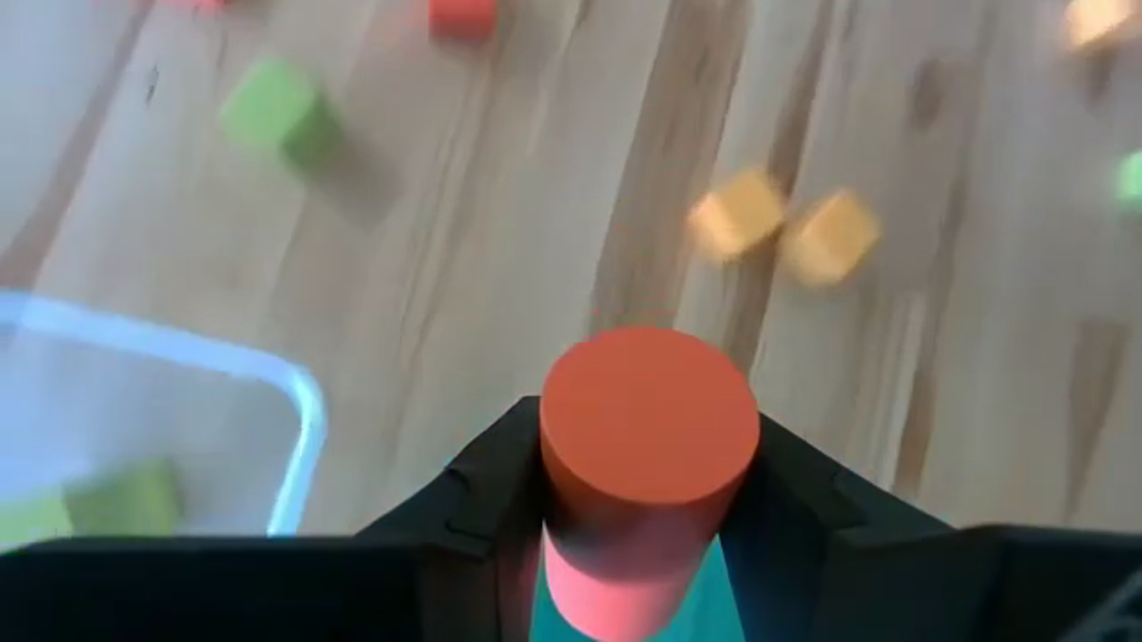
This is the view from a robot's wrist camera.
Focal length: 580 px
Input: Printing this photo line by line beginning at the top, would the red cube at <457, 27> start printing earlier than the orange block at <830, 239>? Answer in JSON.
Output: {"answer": "yes"}
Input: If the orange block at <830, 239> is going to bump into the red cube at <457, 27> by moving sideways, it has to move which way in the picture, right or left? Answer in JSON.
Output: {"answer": "left"}
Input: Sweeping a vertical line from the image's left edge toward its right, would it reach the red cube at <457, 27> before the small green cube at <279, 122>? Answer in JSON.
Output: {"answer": "no"}
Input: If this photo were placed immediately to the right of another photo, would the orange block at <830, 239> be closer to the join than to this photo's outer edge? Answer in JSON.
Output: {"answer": "no"}
